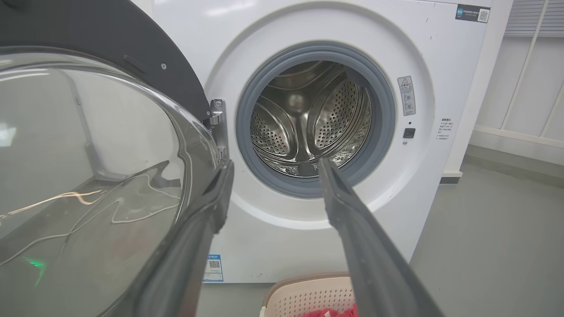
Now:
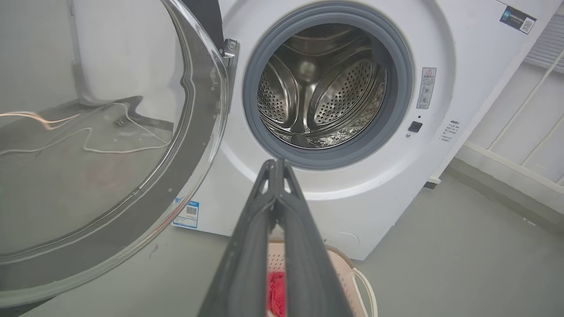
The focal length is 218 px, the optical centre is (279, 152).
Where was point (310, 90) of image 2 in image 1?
[303, 118]
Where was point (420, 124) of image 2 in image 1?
[413, 129]
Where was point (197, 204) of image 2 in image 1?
[218, 256]
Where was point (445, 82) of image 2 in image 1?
[423, 86]
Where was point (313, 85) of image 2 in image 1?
[305, 114]
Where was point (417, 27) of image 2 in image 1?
[380, 45]
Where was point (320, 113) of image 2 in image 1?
[320, 137]
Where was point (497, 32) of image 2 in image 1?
[456, 29]
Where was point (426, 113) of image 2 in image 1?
[416, 118]
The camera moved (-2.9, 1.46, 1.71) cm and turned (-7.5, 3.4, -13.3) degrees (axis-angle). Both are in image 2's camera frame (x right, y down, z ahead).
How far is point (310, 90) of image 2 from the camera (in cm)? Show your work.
Same point in image 1: (303, 118)
Lens distortion: small
Corrected for the turn = (303, 118) rotated by (7.5, -3.4, 13.3) degrees = (301, 94)
Parallax in x = 301 - 310 = -9 px, too small to triangulate
Estimated depth ~ 80.9 cm
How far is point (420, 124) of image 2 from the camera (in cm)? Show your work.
Same point in image 1: (413, 129)
Lens distortion: small
Corrected for the turn = (413, 129) rotated by (7.5, -3.4, 13.3) degrees = (402, 131)
Parallax in x = 402 - 420 = -18 px
Pixels from centre = 402 - 279 = 123 px
Depth = (focal length * move right - pixels from centre * move ahead) / parallax = (218 * (-2.9) - 123 * 1.71) / (-18) = (-632.2 - 210.33) / (-18) = -842.53 / (-18) = 46.8 cm
